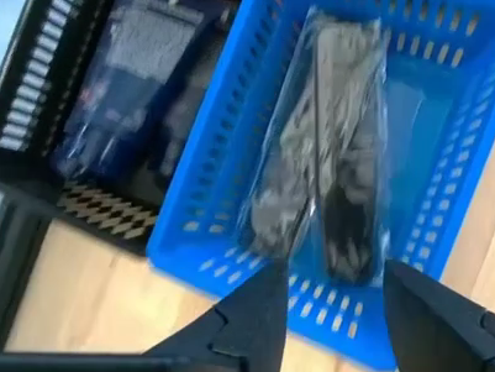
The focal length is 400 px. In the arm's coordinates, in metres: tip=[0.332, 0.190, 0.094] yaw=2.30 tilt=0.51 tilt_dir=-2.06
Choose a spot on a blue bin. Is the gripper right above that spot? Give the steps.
Blue bin: pixel (491, 66)
Where the gripper would land: (353, 268)
Gap right in the picture ~ 0.060 m
Gap up in the picture ~ 0.084 m
Picture right, in the arm's axes = (cos(yaw), sin(yaw)) = (cos(2.30), sin(2.30)) = (-0.666, 0.746)
Picture up, in the arm's axes = (-sin(yaw), cos(yaw)) = (-0.746, -0.666)
Move = gap right * picture right + gap up * picture up = 0.060 * (-0.666, 0.746) + 0.084 * (-0.746, -0.666) = (-0.103, -0.011) m
Goal = tip + move = (0.332, 0.190) + (-0.103, -0.011) = (0.229, 0.179) m
Length of the move = sqrt((-0.103)**2 + (-0.011)**2) = 0.104 m
Lined up (within 0.02 m)? 0.104 >= 0.02, so no
